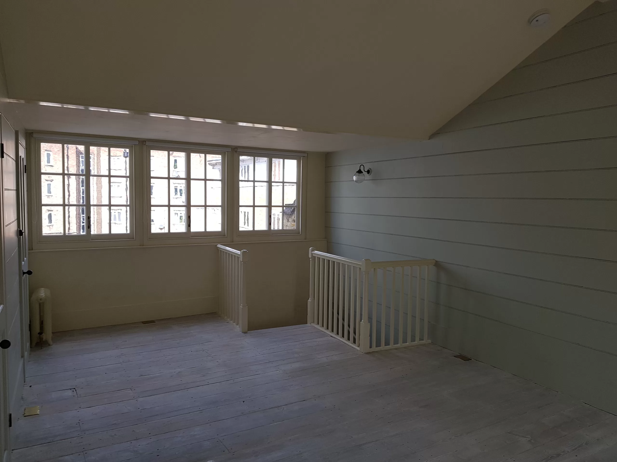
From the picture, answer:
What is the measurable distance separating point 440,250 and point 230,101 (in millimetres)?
2490

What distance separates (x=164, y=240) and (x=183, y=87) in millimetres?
2678

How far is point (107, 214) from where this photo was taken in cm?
509

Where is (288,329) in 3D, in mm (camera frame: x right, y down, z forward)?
(-222, 1100, 4918)

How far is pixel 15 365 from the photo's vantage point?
289 cm

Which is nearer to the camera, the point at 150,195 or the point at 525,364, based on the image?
the point at 525,364

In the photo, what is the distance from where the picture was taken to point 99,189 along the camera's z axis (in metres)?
5.02

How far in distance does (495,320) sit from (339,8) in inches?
113

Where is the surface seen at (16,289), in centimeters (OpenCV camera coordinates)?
(-203, 41, 307)

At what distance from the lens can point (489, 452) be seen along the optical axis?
8.51ft

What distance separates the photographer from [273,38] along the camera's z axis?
2.84 m

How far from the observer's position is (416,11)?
284cm

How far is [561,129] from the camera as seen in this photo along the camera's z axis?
131 inches

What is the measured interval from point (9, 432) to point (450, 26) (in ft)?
12.0

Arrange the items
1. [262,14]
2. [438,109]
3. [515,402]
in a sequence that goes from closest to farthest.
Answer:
[262,14], [515,402], [438,109]

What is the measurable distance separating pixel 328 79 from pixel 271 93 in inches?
18.0

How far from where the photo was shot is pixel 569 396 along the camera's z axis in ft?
10.9

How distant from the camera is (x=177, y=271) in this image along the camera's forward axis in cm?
545

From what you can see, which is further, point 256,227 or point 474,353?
point 256,227

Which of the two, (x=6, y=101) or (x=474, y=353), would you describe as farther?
(x=474, y=353)

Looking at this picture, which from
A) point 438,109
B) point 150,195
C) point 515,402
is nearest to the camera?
point 515,402

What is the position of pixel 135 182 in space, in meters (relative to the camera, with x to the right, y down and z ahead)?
(-2.03, -0.57, 5.17)

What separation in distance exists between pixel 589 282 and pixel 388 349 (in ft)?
6.11
